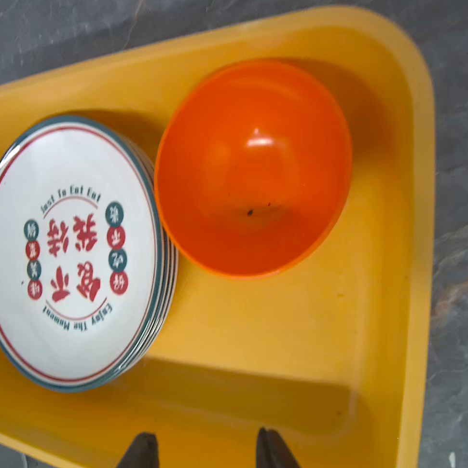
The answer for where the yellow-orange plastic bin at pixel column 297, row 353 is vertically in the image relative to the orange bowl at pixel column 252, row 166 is down.
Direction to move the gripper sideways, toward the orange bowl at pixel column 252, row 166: right.
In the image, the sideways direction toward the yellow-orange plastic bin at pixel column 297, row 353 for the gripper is right.
